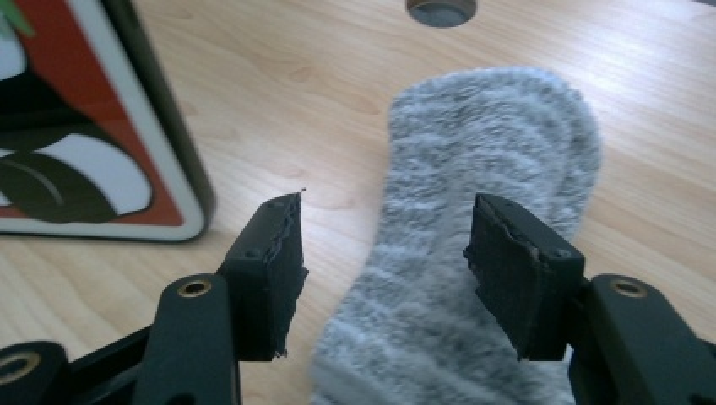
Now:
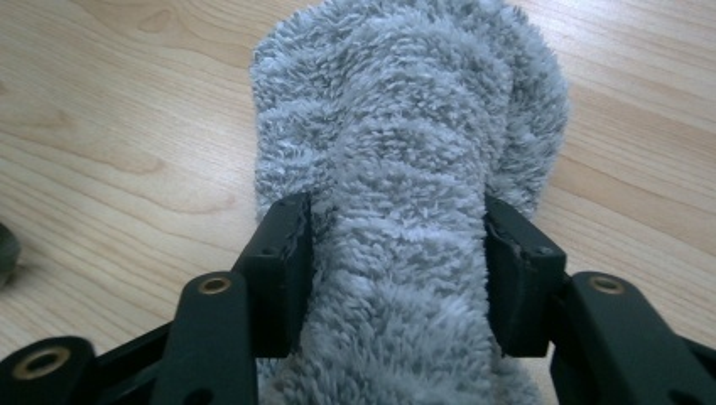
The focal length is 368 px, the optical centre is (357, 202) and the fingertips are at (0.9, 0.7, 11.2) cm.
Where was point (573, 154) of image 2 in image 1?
[606, 196]
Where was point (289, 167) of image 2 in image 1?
[413, 176]
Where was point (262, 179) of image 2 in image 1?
[392, 183]
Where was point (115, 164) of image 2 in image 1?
[270, 169]
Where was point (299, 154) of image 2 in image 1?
[421, 168]
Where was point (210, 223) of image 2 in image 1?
[337, 216]
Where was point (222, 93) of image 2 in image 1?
[347, 128]
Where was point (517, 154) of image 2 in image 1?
[570, 183]
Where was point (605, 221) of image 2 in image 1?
[628, 246]
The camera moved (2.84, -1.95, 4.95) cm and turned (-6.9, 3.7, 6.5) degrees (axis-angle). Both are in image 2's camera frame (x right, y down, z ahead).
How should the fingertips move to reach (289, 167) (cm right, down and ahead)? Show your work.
In image 1: (413, 176)
Lens distortion: small
Corrected for the turn = (413, 176) rotated by (6.9, -3.7, -6.5) degrees = (384, 126)
Parallax in x = 384 − 289 = 95 px
Pixels from centre = 384 − 357 = 27 px
Depth = (focal length × move right − pixels from centre × move ahead) / parallax = (368 × 2.84 − 27 × 4.95) / 95 = (1045.12 − 133.65) / 95 = 911.47 / 95 = 9.6 cm
Right of the camera = (x − centre x) × depth / focal length = (289 − 357) × 9.6 / 368 = -1.8 cm
Down from the camera = (y − centre y) × depth / focal length = (167 − 202) × 9.6 / 368 = -0.9 cm
Offset = (right, down, depth) − fingertips = (-1.8, -0.9, 9.6) − (0.9, 0.7, 11.2) = (-2.7, -1.6, -1.6) cm
Is that point where the fingertips would close? no
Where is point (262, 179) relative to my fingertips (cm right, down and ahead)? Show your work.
In image 1: (392, 183)
Lens distortion: small
Corrected for the turn = (392, 183) rotated by (6.9, -3.7, -6.5) degrees = (364, 136)
Parallax in x = 364 − 262 = 102 px
Pixels from centre = 364 − 357 = 7 px
Depth = (focal length × move right − pixels from centre × move ahead) / parallax = (368 × 2.84 − 7 × 4.95) / 102 = (1045.12 − 34.65) / 102 = 1010.47 / 102 = 9.9 cm
Right of the camera = (x − centre x) × depth / focal length = (262 − 357) × 9.9 / 368 = -2.6 cm
Down from the camera = (y − centre y) × depth / focal length = (179 − 202) × 9.9 / 368 = -0.6 cm
Offset = (right, down, depth) − fingertips = (-2.6, -0.6, 9.9) − (0.9, 0.7, 11.2) = (-3.5, -1.3, -1.3) cm
Is that point where the fingertips would close? maybe
